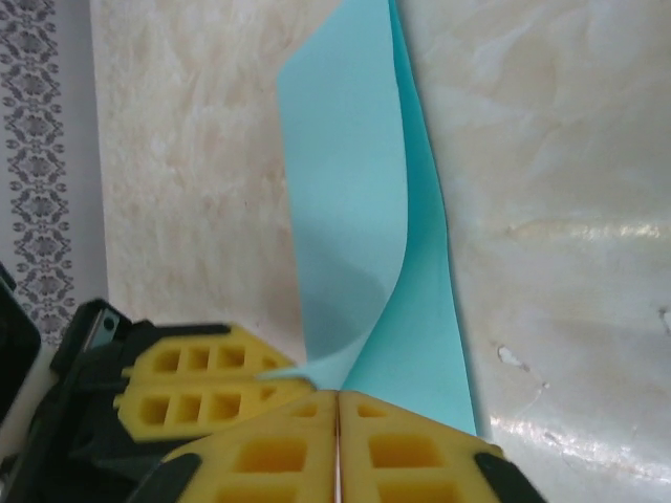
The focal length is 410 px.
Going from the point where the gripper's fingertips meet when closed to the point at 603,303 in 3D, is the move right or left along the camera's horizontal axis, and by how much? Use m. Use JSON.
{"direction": "right", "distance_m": 0.080}

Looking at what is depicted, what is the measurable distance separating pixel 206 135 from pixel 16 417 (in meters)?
0.232

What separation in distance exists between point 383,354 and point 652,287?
10.5 cm

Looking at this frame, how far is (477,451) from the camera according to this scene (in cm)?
6.4

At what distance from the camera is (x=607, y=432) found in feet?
0.407

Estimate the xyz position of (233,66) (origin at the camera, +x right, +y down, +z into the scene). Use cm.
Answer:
(-7.1, -13.1, 28.3)

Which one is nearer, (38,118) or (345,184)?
(345,184)

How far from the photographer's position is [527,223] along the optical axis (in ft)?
0.454

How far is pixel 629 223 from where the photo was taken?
4.59 inches

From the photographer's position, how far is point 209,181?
1.060 feet

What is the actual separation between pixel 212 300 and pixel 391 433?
28.4cm

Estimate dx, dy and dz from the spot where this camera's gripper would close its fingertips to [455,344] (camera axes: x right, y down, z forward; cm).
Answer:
(4.6, -0.1, 6.8)

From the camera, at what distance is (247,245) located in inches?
11.16

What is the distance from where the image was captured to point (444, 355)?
0.542 feet

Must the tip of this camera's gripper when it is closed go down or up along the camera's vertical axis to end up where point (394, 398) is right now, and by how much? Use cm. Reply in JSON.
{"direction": "down", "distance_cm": 2.8}

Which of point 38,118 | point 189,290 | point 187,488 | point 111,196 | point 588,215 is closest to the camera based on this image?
point 187,488

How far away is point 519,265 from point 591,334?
3.1 cm

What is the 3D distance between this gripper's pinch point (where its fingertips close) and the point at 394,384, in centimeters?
9.6

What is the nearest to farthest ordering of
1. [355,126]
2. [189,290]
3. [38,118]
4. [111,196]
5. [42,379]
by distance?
[42,379], [355,126], [189,290], [111,196], [38,118]

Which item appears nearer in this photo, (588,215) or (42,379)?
(588,215)

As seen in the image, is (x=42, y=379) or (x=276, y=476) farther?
(x=42, y=379)

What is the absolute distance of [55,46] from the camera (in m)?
0.605

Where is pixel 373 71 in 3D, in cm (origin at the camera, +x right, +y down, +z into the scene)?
(1.7, -8.3, 18.6)

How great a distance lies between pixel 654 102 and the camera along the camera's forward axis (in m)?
0.110

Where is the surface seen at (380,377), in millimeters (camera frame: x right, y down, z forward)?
(20, 56, 188)

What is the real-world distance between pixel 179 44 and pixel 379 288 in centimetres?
29.6

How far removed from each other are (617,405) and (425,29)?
0.490 ft
